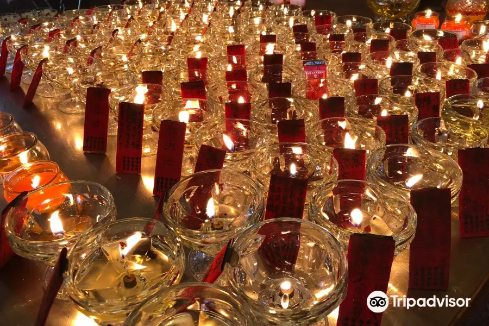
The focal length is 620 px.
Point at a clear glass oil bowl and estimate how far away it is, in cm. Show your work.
Pixel: (363, 211)
Endpoints: (311, 201), (415, 223)
Span in pixels = sqrt((415 - 311)**2 + (223 - 201)**2) = 106 px
Physical span ~ 9.9 cm
Distance from the camera = focal length * physical span / span in pixels = 620 * 9.9 / 106 = 57.9 cm
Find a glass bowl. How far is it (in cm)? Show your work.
Pixel: (211, 213)
Endpoints: (183, 242), (246, 175)
Span in pixels = sqrt((246 - 183)**2 + (242 - 175)**2) = 92 px
Physical span ~ 8.7 cm
Distance from the camera = focal length * physical span / span in pixels = 620 * 8.7 / 92 = 58.6 cm
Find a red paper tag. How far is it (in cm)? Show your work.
Pixel: (430, 239)
Endpoints: (428, 288), (434, 187)
Span in pixels = sqrt((434 - 428)**2 + (288 - 187)**2) = 101 px
Physical span ~ 8.9 cm
Distance from the camera = focal length * physical span / span in pixels = 620 * 8.9 / 101 = 54.6 cm
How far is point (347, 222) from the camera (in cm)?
57.8
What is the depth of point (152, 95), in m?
0.77
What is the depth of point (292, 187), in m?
0.55
